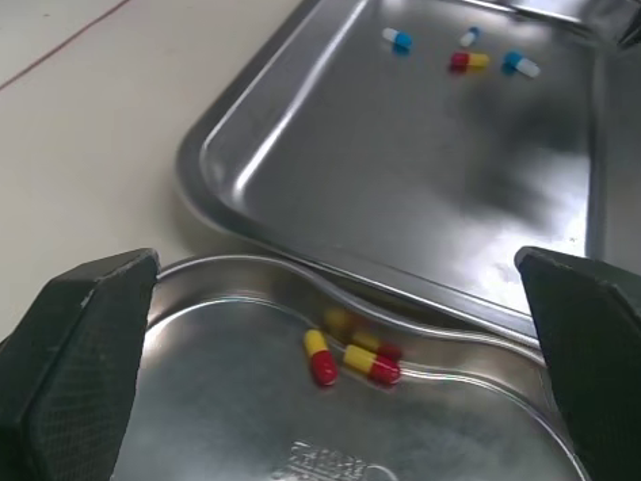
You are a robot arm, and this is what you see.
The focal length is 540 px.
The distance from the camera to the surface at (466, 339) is 18 centimeters.
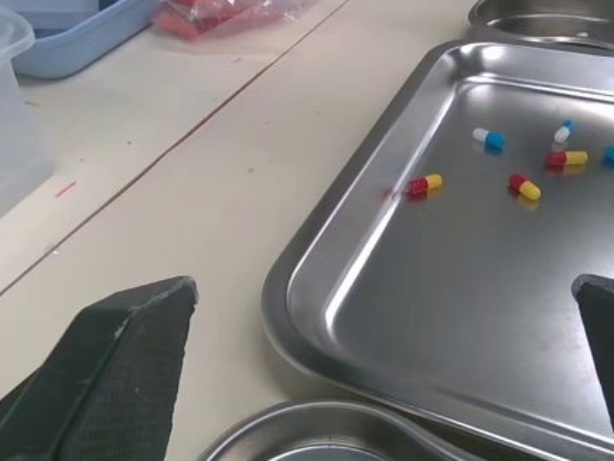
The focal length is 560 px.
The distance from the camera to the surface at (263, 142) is 35 centimeters.
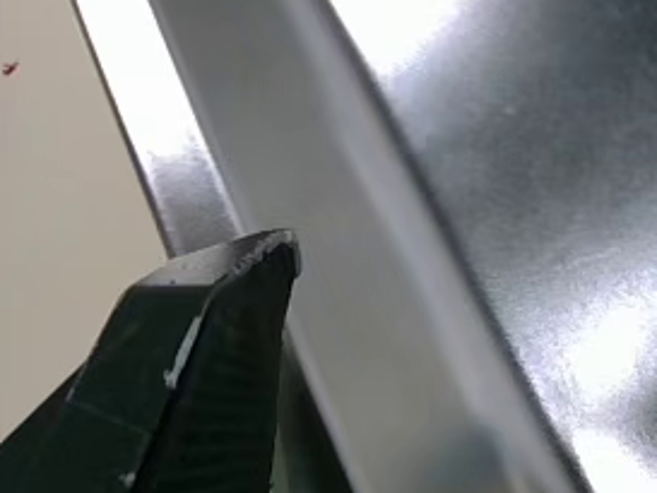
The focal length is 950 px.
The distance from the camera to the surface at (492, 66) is 13 centimeters.
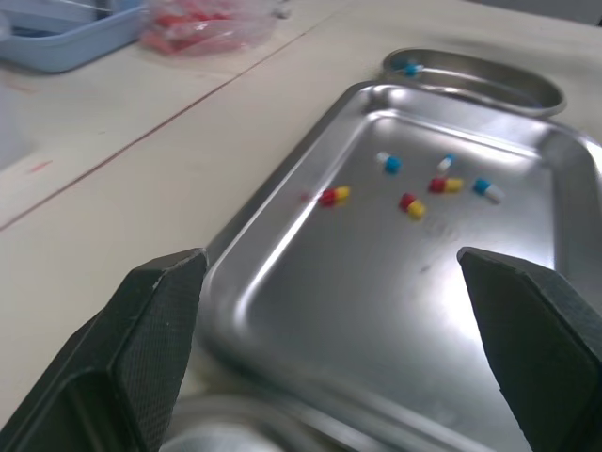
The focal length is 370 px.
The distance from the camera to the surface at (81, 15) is 37 centimeters.
